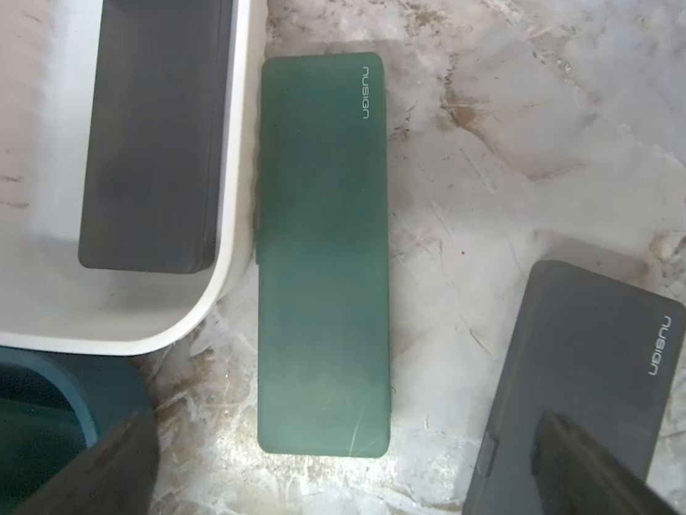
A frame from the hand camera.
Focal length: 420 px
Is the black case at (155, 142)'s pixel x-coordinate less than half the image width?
yes
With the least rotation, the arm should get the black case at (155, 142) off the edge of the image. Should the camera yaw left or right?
right
